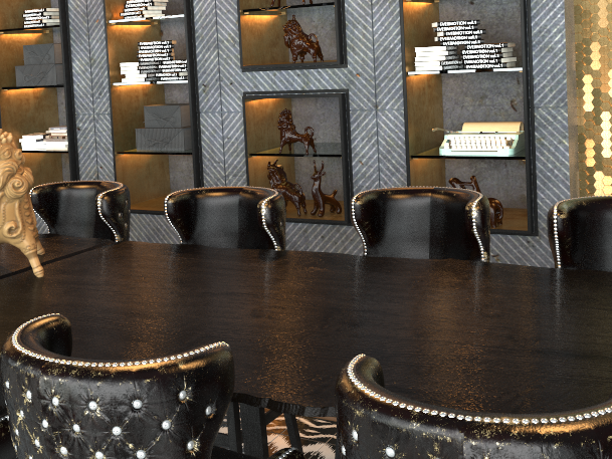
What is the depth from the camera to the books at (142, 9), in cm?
639.4
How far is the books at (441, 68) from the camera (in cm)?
530.8
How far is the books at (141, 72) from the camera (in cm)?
641.8
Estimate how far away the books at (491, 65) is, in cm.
515.8
